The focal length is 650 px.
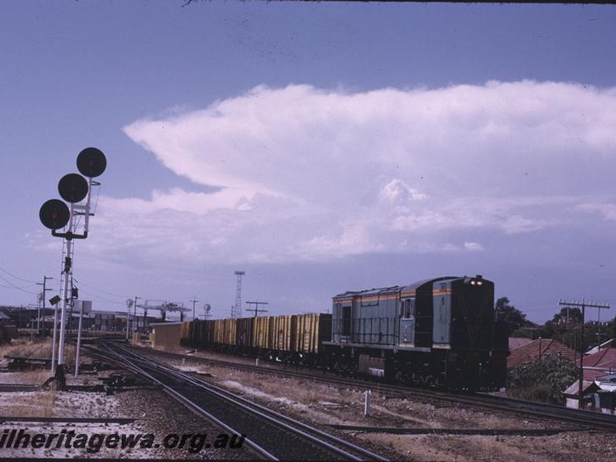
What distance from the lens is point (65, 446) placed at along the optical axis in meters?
11.4

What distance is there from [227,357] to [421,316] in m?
35.7

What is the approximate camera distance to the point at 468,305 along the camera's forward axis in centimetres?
2394

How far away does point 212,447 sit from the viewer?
11.8 m

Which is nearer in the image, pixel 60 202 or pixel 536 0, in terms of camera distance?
pixel 536 0

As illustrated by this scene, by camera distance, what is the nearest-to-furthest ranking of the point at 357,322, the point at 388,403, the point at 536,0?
1. the point at 536,0
2. the point at 388,403
3. the point at 357,322

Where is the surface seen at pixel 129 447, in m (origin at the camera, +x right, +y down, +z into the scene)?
(-3.17, 3.84, 11.53)

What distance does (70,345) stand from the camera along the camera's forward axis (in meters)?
58.1

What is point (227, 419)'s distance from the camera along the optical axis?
50.9 ft

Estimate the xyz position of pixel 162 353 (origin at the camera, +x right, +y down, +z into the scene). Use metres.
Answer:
(-13.69, 11.50, 60.90)

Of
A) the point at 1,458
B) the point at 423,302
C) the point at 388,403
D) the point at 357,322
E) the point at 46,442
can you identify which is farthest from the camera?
the point at 357,322

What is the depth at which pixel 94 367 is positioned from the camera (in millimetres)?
31851

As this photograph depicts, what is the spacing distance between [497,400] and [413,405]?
4.05 m

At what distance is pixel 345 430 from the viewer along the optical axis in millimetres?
15121

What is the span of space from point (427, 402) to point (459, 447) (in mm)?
7436

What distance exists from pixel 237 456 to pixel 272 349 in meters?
37.0

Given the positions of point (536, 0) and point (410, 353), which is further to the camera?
point (410, 353)

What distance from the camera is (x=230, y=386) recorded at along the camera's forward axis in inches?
1049

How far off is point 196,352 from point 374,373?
45898 mm

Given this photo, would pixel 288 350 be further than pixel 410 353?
Yes

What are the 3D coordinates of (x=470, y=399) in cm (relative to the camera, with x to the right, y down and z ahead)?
(530, 549, 2118)

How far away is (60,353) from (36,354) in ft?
75.3

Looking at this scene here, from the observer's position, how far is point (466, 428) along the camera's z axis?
1577cm
